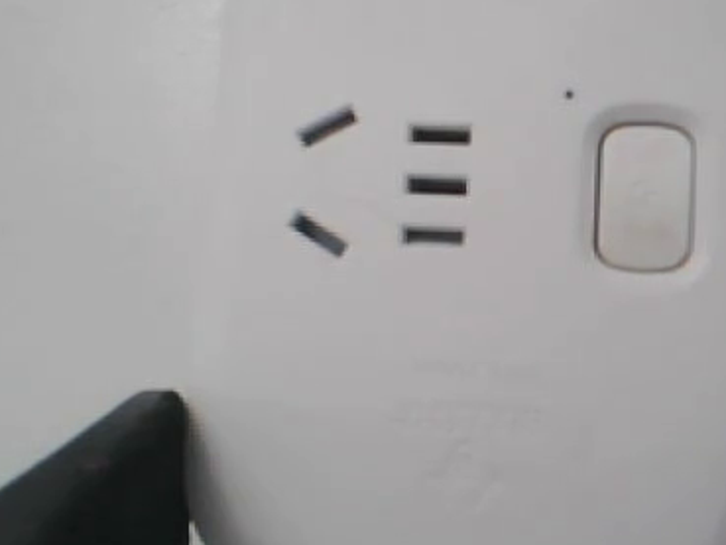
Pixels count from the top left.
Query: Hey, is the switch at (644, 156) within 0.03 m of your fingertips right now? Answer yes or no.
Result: No.
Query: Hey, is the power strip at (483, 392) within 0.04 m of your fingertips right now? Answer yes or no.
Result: Yes.
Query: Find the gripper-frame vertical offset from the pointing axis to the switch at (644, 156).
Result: Up: 0.041 m.
